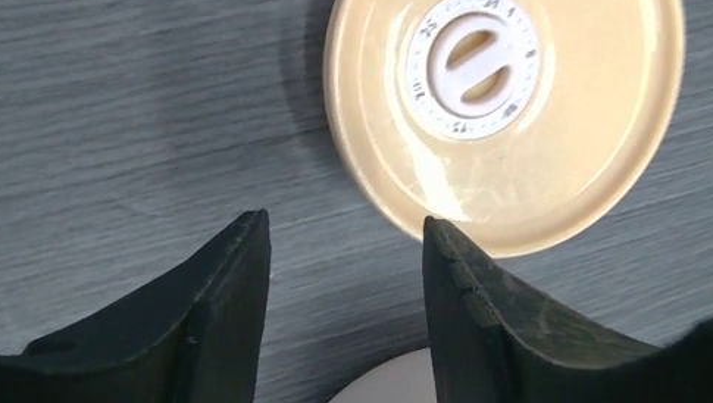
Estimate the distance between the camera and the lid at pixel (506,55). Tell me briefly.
Somewhere near 181 millimetres.
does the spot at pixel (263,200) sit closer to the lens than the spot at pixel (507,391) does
no
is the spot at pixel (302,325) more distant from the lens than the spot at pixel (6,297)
yes
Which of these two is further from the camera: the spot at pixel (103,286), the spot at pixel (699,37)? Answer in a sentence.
I think the spot at pixel (699,37).
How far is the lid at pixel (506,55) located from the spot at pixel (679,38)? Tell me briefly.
Estimated: 59 millimetres.
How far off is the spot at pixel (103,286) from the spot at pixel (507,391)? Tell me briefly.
About 141 millimetres.
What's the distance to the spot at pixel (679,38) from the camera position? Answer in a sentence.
Its depth is about 194 millimetres.
